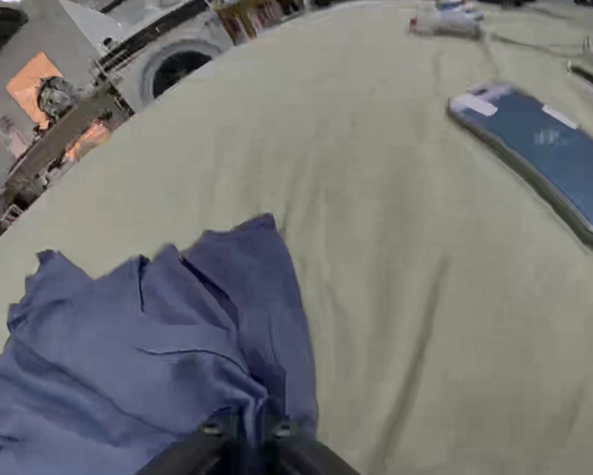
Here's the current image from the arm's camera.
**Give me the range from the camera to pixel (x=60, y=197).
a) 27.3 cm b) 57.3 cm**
b

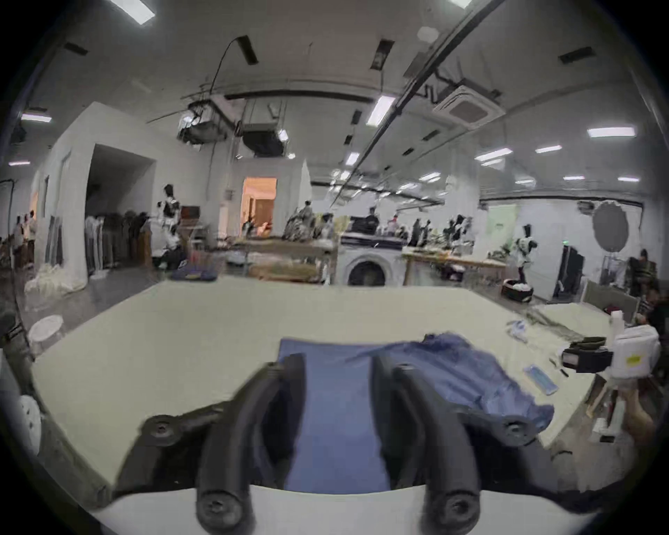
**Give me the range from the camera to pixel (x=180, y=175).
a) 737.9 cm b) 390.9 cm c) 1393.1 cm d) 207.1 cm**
b

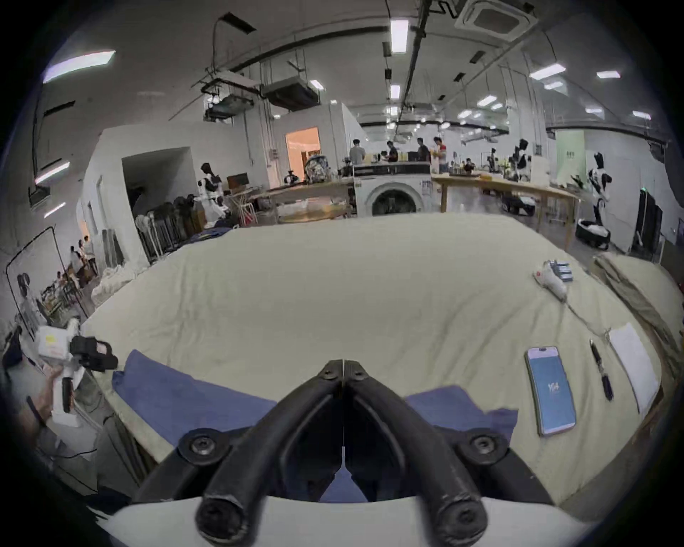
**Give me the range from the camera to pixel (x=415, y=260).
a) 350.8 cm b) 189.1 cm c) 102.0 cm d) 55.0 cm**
d

